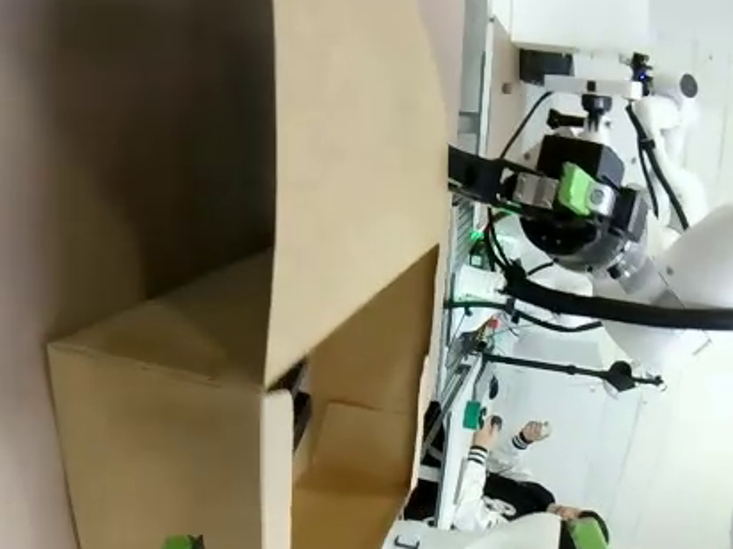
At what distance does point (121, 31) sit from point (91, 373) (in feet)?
0.415

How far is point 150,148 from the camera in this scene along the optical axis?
24.7 cm

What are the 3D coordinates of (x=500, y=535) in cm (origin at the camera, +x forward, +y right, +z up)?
(80.7, 18.5, -34.9)

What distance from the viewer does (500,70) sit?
183.3cm

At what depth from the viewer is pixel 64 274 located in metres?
0.209

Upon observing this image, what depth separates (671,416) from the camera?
128.05 inches

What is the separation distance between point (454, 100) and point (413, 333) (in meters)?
0.470

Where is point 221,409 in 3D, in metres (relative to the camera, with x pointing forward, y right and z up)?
(0.184, -0.043, -0.040)

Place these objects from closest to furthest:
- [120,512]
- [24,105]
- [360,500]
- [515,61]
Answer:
1. [24,105]
2. [120,512]
3. [360,500]
4. [515,61]

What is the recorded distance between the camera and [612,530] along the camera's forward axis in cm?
356.8

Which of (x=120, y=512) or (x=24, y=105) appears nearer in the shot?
(x=24, y=105)

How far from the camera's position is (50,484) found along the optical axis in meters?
0.207

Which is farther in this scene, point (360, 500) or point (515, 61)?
point (515, 61)

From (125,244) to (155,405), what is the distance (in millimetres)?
78

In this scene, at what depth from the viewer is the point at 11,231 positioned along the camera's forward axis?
18.2cm

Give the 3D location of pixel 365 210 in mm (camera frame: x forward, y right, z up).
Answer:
(243, 0, 24)

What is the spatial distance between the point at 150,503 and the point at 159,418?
1.43 inches

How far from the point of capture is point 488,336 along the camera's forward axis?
7.333 ft

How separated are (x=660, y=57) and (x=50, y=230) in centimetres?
317.0

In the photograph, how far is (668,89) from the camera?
158.8 cm

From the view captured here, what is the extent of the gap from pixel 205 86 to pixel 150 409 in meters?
0.155

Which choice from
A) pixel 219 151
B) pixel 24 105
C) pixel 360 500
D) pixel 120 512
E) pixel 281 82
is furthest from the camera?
pixel 360 500
